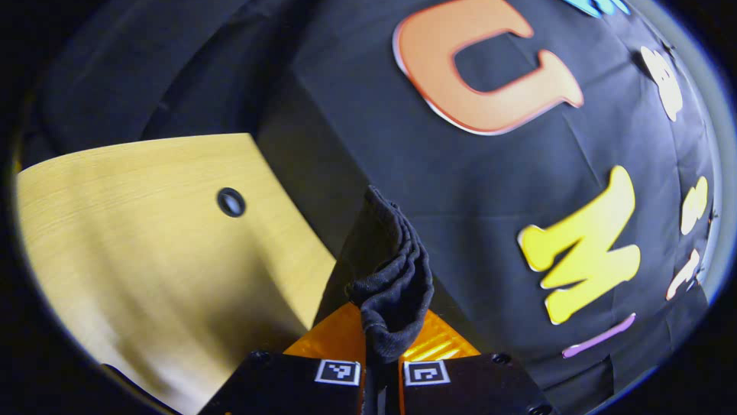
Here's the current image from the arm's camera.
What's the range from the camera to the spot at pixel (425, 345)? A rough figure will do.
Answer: It's roughly 9 cm from the lens.
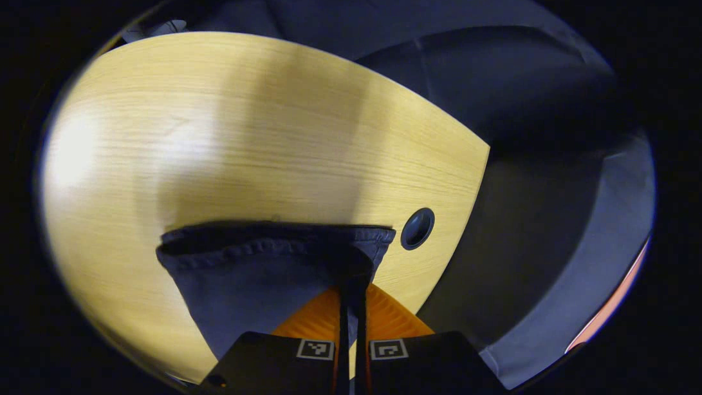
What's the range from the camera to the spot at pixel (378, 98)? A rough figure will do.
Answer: It's roughly 17 cm from the lens.
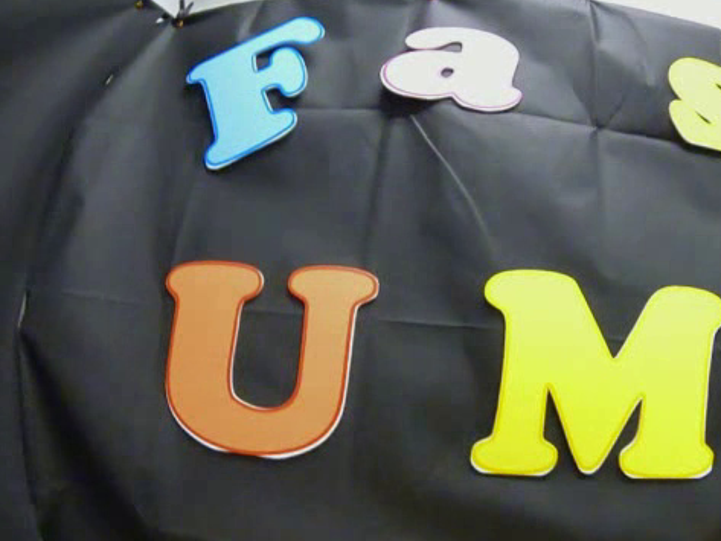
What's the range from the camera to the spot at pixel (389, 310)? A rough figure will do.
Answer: It's roughly 60 cm from the lens.
